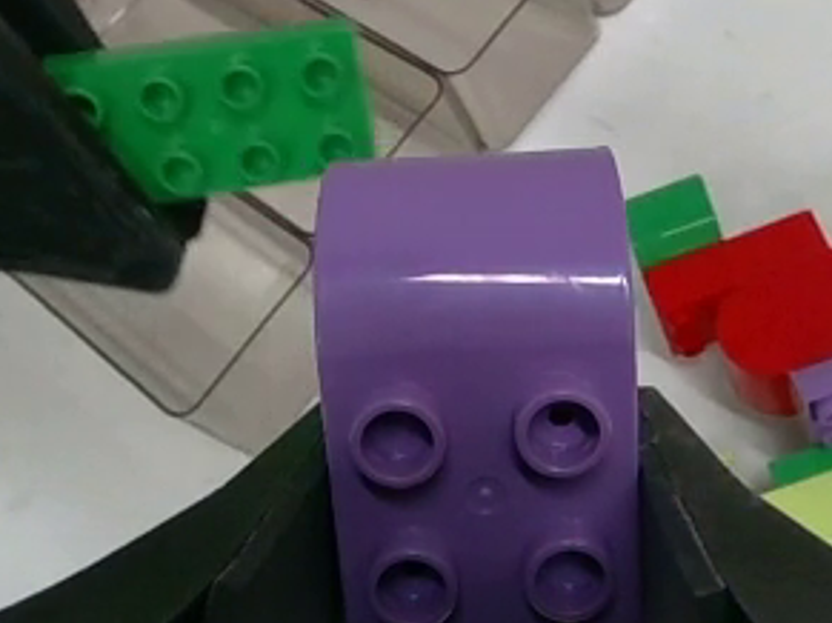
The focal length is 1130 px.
If the green brick near (238, 110) and the purple brick near (473, 310) traded places, would the green brick near (238, 110) then be on the right or left of the purple brick near (473, 310) in the photo?
=> Right.
If you cropped rows off the top of the photo one at a time, which of the purple brick near (473, 310) or the green brick near (238, 110) would disappear first?
=> The green brick.
Which direction word would mislead someone about where the purple brick near (473, 310) is relative to the green brick near (238, 110), left or right?
=> Left.
